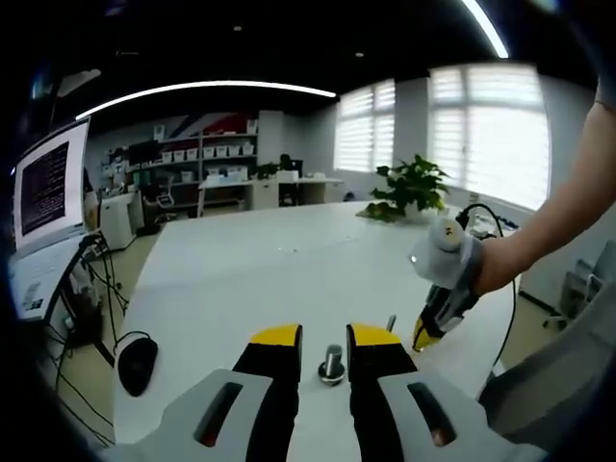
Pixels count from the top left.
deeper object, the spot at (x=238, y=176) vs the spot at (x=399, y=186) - the spot at (x=238, y=176)
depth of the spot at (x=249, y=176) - 11.3 feet
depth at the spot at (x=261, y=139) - 17.1 feet
